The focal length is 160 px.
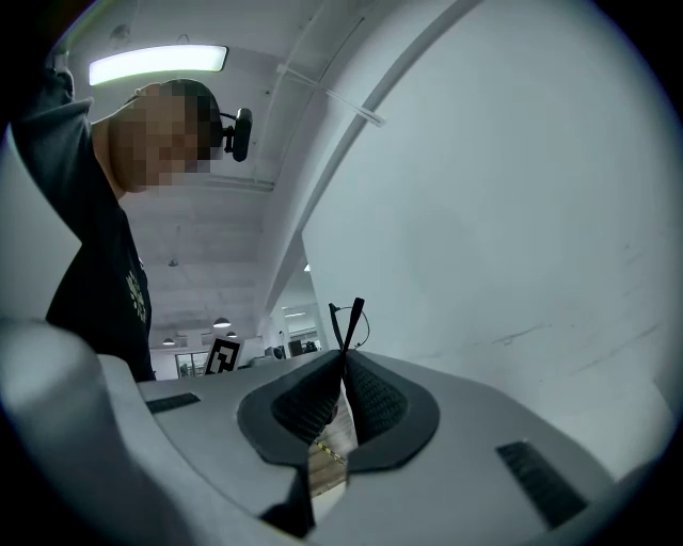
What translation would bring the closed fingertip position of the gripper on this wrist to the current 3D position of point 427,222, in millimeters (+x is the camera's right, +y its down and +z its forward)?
(286, -216, 383)

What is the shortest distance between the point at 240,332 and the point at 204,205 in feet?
16.265

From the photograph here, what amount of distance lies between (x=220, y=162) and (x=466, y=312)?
2.694 meters

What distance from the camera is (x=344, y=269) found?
2.915ft

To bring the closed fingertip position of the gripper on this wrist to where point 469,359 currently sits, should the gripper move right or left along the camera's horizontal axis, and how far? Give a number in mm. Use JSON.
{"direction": "right", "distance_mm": 387}

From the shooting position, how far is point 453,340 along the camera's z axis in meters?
0.426

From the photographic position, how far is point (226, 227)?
2676 mm

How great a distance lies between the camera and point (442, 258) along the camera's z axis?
17.97 inches

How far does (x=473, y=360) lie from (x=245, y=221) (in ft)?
11.393

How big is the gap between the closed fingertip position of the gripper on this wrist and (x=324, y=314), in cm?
102.8

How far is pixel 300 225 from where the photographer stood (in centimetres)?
130.9

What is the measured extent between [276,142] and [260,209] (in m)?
1.313

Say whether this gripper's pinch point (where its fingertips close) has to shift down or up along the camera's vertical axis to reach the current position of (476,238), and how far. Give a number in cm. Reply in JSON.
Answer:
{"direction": "up", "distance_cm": 14.4}

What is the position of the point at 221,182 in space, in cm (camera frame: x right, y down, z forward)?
(-165.9, -120.5, 171.8)

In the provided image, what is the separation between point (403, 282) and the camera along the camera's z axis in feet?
1.900

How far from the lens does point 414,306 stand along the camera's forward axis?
21.40 inches

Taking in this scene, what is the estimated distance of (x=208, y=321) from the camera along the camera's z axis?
459.3 cm

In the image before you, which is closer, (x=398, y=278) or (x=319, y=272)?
(x=398, y=278)

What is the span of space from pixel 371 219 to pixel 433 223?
291 millimetres

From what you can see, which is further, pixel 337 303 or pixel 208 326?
pixel 208 326

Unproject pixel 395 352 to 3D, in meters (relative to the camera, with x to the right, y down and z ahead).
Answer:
(0.217, 0.340, 0.616)

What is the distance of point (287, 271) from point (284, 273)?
0.225 ft

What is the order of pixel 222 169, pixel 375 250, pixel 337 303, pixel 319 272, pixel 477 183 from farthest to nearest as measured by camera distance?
1. pixel 222 169
2. pixel 319 272
3. pixel 337 303
4. pixel 375 250
5. pixel 477 183

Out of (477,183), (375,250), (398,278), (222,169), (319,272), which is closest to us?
(477,183)

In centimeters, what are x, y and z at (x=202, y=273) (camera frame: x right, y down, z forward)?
(-380.6, 6.0, 352.6)

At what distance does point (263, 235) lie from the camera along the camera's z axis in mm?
2887
